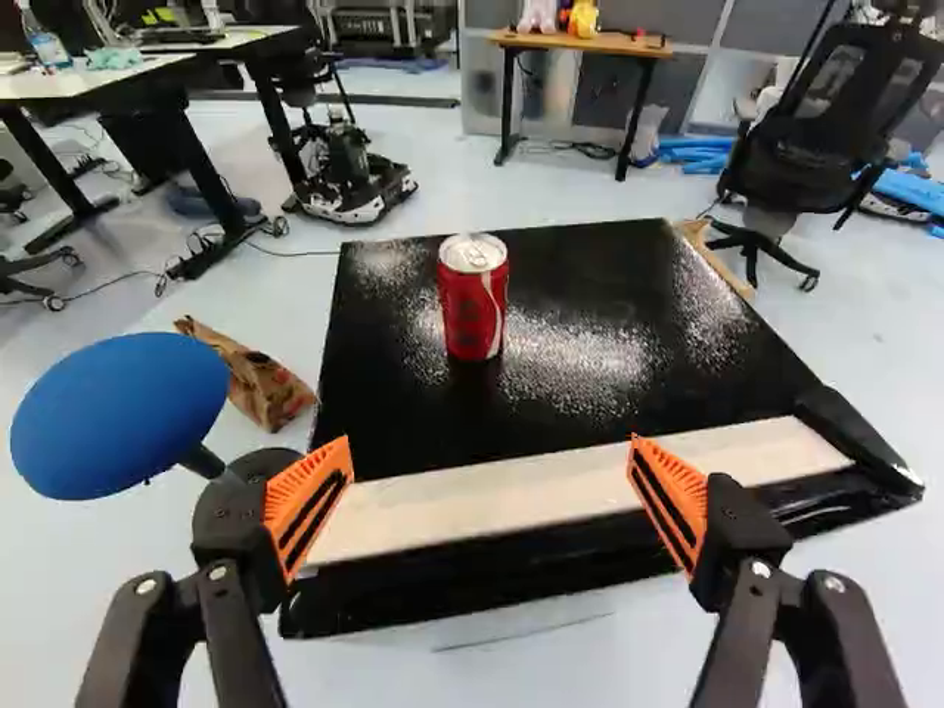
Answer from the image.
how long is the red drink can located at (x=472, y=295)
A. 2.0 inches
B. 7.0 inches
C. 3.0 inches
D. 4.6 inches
D
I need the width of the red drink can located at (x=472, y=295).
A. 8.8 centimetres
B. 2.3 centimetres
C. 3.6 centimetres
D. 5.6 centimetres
D
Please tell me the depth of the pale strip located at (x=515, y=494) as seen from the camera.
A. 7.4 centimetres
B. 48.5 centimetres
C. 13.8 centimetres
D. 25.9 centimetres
D
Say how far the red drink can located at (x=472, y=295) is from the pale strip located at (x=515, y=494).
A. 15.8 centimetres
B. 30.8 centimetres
A
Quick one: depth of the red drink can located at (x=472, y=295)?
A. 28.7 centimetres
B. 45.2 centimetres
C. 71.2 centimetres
A
